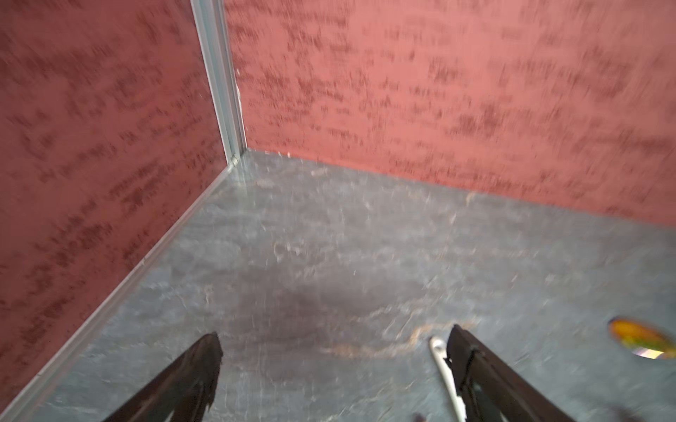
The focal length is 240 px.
depth of point (x=432, y=407) (cm): 20.6
front-most of point (x=313, y=207), point (x=241, y=404): point (x=241, y=404)
greater camera distance (point (x=544, y=33), point (x=145, y=301)): point (x=544, y=33)
point (x=246, y=169) depth (cm): 41.2
distance camera to point (x=506, y=269) (cm): 32.1
